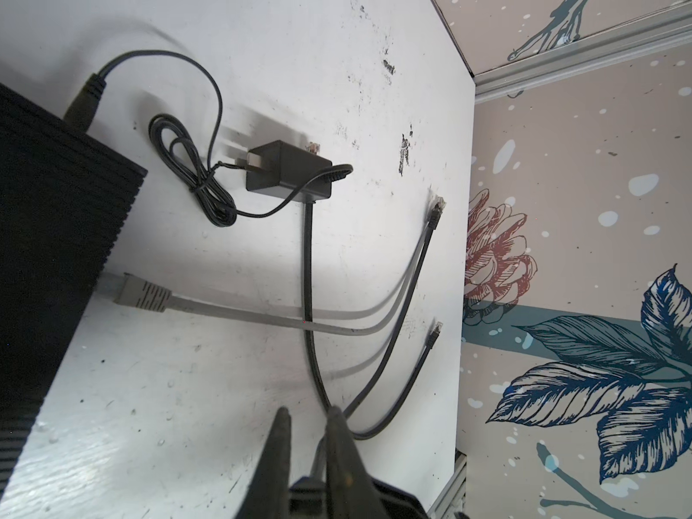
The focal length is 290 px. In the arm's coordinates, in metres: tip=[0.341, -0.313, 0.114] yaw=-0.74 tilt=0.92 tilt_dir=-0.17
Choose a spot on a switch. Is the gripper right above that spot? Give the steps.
Switch: pixel (5, 270)
Where the gripper would land: (168, 349)
Error right in the image ≈ -0.063 m
Error up in the image ≈ 0.045 m
Image right, in the arm's axes = (cos(yaw), sin(yaw)) = (cos(-0.74), sin(-0.74)) = (0.738, -0.674)
Image up, in the arm's axes = (-sin(yaw), cos(yaw)) = (0.674, 0.738)
Move = error right × image right + error up × image up = -0.063 × (0.738, -0.674) + 0.045 × (0.674, 0.738) = (-0.016, 0.076) m
Target = tip + move = (0.341, -0.313) + (-0.016, 0.076) = (0.325, -0.237) m
Distance to move = √((-0.016)² + 0.076²) = 0.078 m
Lined up (within 0.02 m)? 0.078 ≥ 0.02, so no
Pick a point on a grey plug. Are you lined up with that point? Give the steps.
Grey plug: pixel (142, 295)
Where the gripper would land: (168, 349)
Error right in the image ≈ -0.018 m
Error up in the image ≈ 0.032 m
Image right, in the arm's axes = (cos(yaw), sin(yaw)) = (cos(-0.74), sin(-0.74)) = (0.738, -0.674)
Image up, in the arm's axes = (-sin(yaw), cos(yaw)) = (0.674, 0.738)
Move = error right × image right + error up × image up = -0.018 × (0.738, -0.674) + 0.032 × (0.674, 0.738) = (0.008, 0.036) m
Target = tip + move = (0.341, -0.313) + (0.008, 0.036) = (0.349, -0.277) m
Distance to move = √(0.008² + 0.036²) = 0.037 m
Lined up (within 0.02 m)? 0.037 ≥ 0.02, so no
